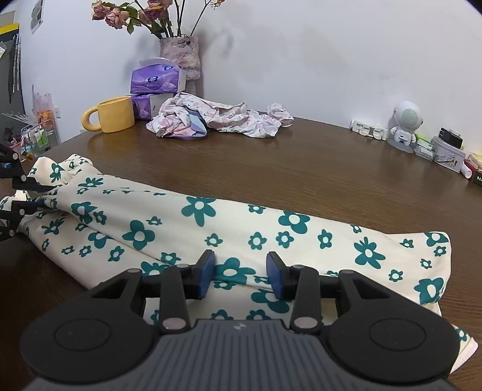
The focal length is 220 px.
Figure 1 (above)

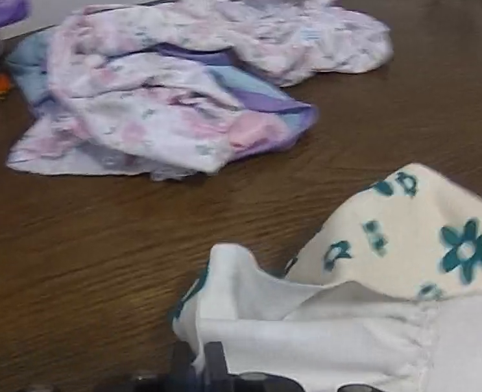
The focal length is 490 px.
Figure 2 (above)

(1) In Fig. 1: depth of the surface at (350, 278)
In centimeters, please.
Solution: Depth: 8.3 centimetres.
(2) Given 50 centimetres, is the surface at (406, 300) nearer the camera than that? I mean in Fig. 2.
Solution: Yes
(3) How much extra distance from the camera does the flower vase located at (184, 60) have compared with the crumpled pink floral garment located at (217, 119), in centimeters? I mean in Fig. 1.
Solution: I'd say 12.5 centimetres.
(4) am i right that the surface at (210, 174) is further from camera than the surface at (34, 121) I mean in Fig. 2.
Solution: No
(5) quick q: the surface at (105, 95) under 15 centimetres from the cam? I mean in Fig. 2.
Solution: No
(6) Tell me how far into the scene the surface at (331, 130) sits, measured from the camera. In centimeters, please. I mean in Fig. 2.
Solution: Close to 31.5 centimetres.
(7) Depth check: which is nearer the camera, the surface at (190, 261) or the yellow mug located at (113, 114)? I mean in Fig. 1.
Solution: The surface at (190, 261) is the nearer one.
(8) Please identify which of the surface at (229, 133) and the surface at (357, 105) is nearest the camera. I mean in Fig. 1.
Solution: The surface at (229, 133) is in front.
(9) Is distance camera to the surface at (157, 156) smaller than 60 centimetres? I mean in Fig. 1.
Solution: Yes
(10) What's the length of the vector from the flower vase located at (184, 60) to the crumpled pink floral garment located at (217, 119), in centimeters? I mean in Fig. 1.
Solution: Best guess: 30.8 centimetres.
